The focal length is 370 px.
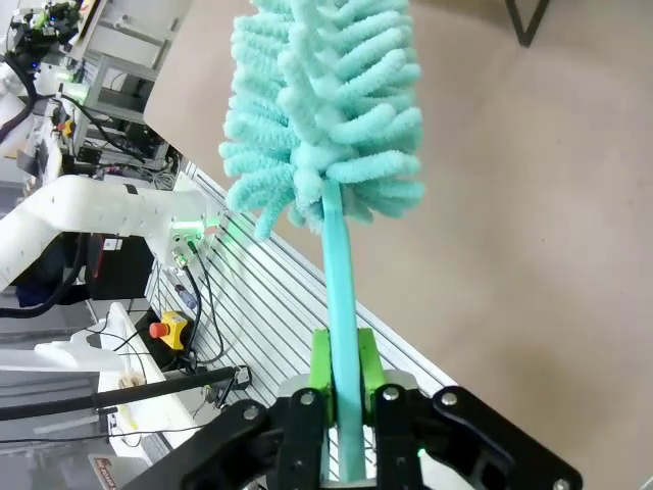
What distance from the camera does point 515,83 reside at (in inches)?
13.21

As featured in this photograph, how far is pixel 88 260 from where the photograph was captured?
2036 millimetres

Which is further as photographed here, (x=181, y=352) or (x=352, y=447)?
(x=181, y=352)

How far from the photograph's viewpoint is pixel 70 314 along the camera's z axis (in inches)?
121.79

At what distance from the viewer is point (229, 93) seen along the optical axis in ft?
2.002

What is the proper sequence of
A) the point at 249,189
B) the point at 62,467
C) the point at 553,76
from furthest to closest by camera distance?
the point at 62,467 > the point at 553,76 > the point at 249,189

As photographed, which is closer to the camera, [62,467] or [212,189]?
[212,189]

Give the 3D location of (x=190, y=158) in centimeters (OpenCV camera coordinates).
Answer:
(-26.7, -18.4, 66.9)

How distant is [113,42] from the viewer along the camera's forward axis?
238.6 cm

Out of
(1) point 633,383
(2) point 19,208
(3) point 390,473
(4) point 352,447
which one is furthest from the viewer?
(2) point 19,208

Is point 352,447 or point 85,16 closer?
point 352,447

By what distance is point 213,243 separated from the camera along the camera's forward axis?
0.827m

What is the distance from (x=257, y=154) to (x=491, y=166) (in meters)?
0.287

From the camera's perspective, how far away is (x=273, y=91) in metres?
0.150

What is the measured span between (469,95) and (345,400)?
36.9cm

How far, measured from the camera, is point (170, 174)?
2.288m

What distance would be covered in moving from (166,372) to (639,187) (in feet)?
3.308

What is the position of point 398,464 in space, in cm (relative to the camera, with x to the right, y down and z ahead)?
(1.9, 5.6, 8.4)

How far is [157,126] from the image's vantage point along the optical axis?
2.512 feet

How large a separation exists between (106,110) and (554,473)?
89.95 inches

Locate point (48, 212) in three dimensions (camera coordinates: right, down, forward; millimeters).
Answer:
(-511, -74, 536)

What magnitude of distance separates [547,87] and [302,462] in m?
0.406

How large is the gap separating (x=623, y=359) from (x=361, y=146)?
336 mm
